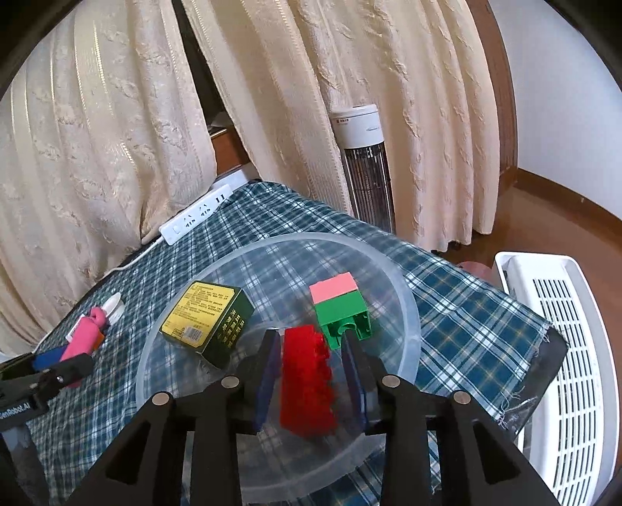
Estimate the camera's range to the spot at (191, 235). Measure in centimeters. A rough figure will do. 44 cm.
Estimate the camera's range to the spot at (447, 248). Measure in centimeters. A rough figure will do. 118 cm.
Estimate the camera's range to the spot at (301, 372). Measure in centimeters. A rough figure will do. 12 cm.
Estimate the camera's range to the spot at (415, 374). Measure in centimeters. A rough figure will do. 10 cm.
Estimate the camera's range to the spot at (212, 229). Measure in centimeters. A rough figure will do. 42 cm.
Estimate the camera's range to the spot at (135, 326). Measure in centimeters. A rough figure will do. 26 cm.
